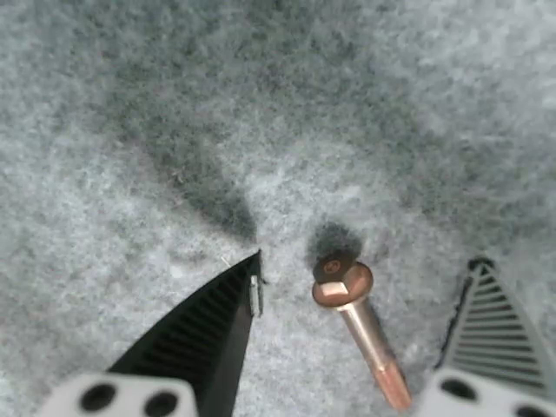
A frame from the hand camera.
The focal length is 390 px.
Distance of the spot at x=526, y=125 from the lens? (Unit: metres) 0.117
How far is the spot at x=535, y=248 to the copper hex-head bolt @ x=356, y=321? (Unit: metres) 0.065
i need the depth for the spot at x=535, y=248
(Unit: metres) 0.133
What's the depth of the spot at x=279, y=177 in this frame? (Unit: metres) 0.123
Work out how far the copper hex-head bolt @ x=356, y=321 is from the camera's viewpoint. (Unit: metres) 0.137
